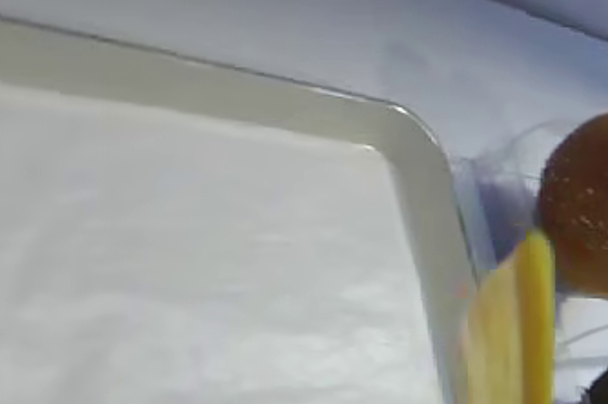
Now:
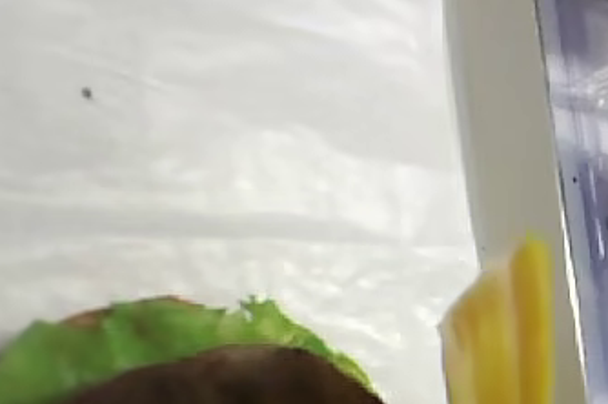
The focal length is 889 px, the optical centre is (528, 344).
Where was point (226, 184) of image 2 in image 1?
out of view
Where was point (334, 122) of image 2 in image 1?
out of view
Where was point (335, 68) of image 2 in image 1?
[364, 401]
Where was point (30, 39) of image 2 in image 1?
out of view
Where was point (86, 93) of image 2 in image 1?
out of view
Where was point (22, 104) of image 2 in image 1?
out of view
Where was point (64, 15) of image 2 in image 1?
out of view
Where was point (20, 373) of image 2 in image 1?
out of view
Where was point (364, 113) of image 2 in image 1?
out of view
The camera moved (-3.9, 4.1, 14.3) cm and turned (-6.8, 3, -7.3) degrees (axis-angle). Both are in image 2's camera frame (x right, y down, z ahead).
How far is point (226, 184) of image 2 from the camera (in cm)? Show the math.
Match in image 1: out of view, so can't triangulate
Depth ≈ 20.1 cm
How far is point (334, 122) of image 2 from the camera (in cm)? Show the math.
Match in image 1: out of view, so can't triangulate
Depth ≈ 22.7 cm
